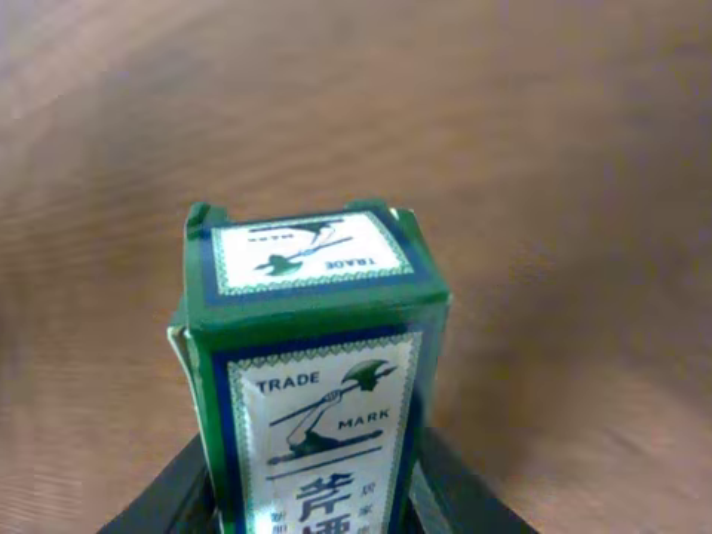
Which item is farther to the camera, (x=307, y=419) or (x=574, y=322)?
(x=574, y=322)

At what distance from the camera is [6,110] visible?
30.7cm

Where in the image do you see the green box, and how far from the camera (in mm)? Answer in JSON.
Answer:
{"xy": [312, 387], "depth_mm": 61}

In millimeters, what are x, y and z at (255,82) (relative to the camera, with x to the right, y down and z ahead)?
(-40, -73, 189)

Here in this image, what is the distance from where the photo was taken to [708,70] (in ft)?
0.376

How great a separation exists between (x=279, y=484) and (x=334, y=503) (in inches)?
0.45

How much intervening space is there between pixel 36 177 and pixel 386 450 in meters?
0.290

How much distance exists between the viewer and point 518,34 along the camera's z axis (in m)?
0.138

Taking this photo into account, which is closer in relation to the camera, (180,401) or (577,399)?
(577,399)

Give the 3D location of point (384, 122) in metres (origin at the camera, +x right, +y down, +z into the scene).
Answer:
(0.009, -0.046, 0.155)

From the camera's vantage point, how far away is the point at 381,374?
63 millimetres

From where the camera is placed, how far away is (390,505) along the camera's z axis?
79mm

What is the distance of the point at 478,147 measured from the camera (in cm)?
13.8

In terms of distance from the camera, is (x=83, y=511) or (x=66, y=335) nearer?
(x=83, y=511)

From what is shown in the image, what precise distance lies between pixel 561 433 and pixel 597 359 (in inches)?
0.76

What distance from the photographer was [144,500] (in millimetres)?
60

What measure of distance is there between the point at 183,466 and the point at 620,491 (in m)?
0.094

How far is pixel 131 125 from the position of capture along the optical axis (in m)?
0.229
